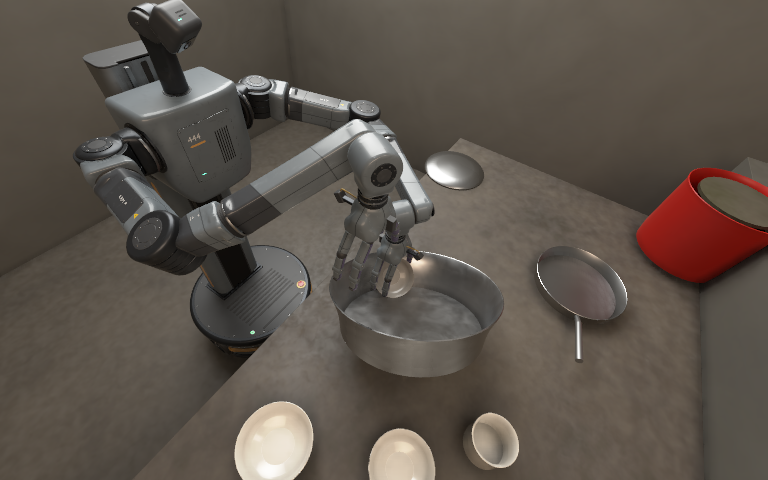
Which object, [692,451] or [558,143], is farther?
[558,143]

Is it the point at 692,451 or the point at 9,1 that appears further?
the point at 9,1

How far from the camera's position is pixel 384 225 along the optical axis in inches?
25.21

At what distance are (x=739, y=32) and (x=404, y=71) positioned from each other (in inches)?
67.73

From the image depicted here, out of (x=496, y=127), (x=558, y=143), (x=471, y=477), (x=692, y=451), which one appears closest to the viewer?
(x=471, y=477)

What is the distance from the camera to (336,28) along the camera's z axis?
2442 millimetres

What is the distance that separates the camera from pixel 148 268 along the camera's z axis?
6.512ft

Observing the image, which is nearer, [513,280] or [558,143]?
[513,280]

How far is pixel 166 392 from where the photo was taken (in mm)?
1560

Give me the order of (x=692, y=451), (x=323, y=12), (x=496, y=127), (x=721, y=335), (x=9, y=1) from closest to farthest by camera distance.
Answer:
(x=692, y=451), (x=721, y=335), (x=9, y=1), (x=496, y=127), (x=323, y=12)

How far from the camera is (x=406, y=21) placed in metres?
2.129

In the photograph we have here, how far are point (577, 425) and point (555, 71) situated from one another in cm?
181.2

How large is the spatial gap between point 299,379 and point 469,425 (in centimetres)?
48.6

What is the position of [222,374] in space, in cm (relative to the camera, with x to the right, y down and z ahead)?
(-82.0, 68.3, 163.4)

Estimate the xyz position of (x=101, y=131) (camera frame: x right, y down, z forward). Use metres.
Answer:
(-1.703, -0.654, 1.941)

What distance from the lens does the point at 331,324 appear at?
3.394 feet

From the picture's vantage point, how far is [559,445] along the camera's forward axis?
87.2 cm

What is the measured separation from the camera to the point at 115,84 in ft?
2.752

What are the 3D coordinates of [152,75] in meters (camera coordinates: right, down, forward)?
(-0.643, -0.457, 0.894)

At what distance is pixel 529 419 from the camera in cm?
90.7

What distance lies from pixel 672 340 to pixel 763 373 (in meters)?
0.256

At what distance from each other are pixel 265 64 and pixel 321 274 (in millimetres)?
1884

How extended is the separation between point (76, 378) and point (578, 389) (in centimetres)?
217.4
